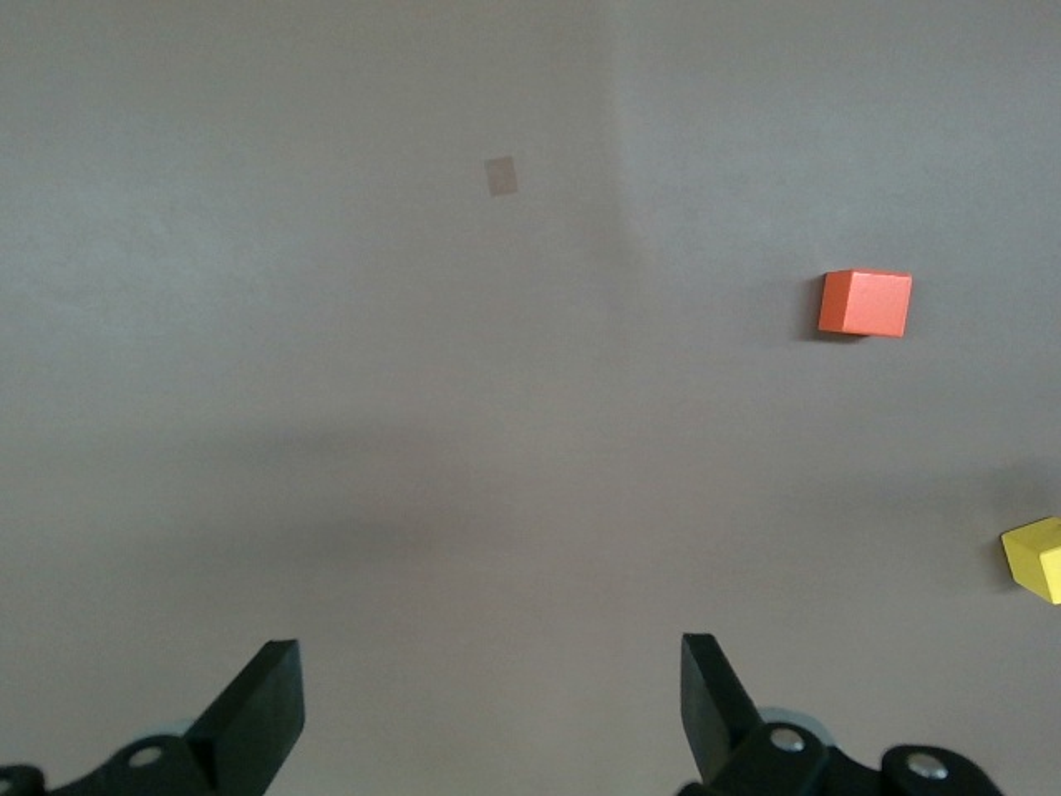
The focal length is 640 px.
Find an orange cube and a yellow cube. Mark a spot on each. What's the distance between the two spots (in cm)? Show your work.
Orange cube: at (864, 299), depth: about 49.9 cm
Yellow cube: at (1033, 546), depth: about 54.0 cm
Gap across the image: about 26.1 cm
Depth gap = 54.0 - 49.9 = 4.1 cm
Total distance = sqrt(gap across the image^2 + depth gap^2) = sqrt(26.1^2 + 4.1^2) = 26.4 cm
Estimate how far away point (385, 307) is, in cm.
55.1
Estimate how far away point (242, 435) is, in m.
0.568
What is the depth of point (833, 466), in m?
0.564
